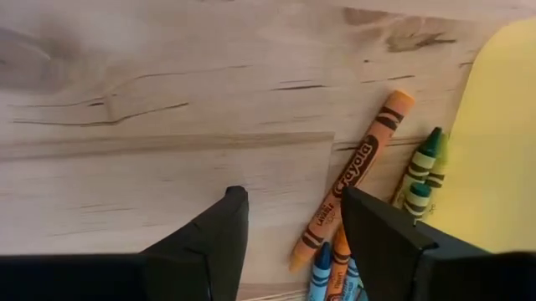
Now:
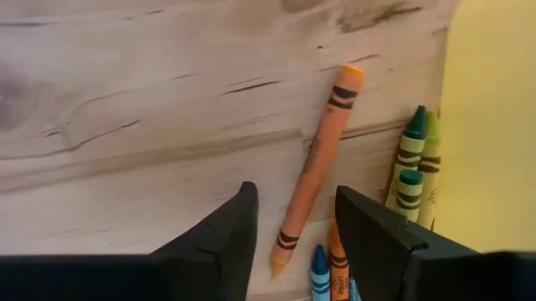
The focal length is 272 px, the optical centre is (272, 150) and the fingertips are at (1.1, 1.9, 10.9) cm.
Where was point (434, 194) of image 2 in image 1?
[434, 207]
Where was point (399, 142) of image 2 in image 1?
[412, 157]
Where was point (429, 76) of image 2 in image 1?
[449, 102]
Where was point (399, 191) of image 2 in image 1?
[407, 201]
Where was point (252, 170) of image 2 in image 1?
[284, 165]
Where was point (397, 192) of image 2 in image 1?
[404, 201]
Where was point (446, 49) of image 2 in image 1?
[467, 81]
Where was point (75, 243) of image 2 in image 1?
[96, 216]
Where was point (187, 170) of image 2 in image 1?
[222, 158]
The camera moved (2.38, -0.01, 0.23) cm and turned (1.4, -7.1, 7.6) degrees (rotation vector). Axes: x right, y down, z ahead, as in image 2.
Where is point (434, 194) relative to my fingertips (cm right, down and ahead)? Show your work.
In image 1: (434, 207)
Lens distortion: small
Without the rotation = (434, 207) rotated by (-1.4, 7.1, -7.6) degrees = (492, 193)
Parallax in x = 492 − 434 = 58 px
Pixels from centre = 492 − 272 = 220 px
Depth = (focal length × move right − pixels from centre × move ahead) / parallax = (272 × 2.38 − 220 × 0.23) / 58 = (647.36 − 50.6) / 58 = 596.76 / 58 = 10.3 cm
Right of the camera = (x − centre x) × depth / focal length = (434 − 272) × 10.3 / 272 = 6.1 cm
Down from the camera = (y − centre y) × depth / focal length = (194 − 150) × 10.3 / 272 = 1.7 cm
Offset = (right, down, depth) − fingertips = (6.1, 1.7, 10.3) − (1.1, 1.9, 10.9) = (5.0, -0.2, -0.6) cm
If I closed now, would that point be between the fingertips? no
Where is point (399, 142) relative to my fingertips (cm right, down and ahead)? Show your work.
In image 1: (412, 157)
Lens distortion: small
Without the rotation = (412, 157) rotated by (-1.4, 7.1, -7.6) degrees = (458, 142)
Parallax in x = 458 − 399 = 59 px
Pixels from centre = 458 − 272 = 186 px
Depth = (focal length × move right − pixels from centre × move ahead) / parallax = (272 × 2.38 − 186 × 0.23) / 59 = (647.36 − 42.78) / 59 = 604.58 / 59 = 10.2 cm
Right of the camera = (x − centre x) × depth / focal length = (399 − 272) × 10.2 / 272 = 4.8 cm
Down from the camera = (y − centre y) × depth / focal length = (142 − 150) × 10.2 / 272 = -0.3 cm
Offset = (right, down, depth) − fingertips = (4.8, -0.3, 10.2) − (1.1, 1.9, 10.9) = (3.7, -2.2, -0.7) cm
If I closed now, would that point be between the fingertips? no
